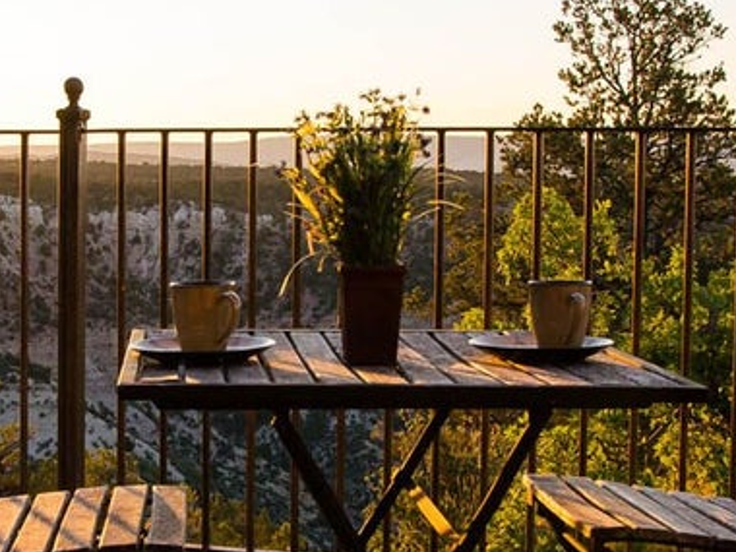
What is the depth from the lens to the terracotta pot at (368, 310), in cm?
200.8
